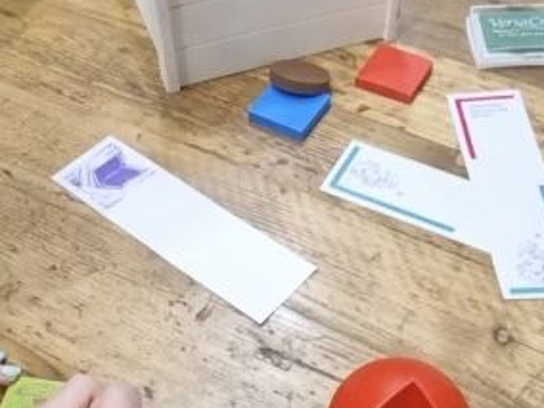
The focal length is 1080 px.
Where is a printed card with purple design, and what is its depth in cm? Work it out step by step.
Pixel: (186, 228)
Endpoints: (75, 159), (292, 294)
Apparent span = √((292 - 75)² + (294 - 159)²) = 256 px
Real span ≈ 15.1 cm
Depth = focal length × real span / apparent span = 1080 × 15.1 / 256 = 63.7 cm
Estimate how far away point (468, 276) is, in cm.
62.1
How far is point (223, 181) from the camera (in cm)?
66.7
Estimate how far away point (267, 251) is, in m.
0.63
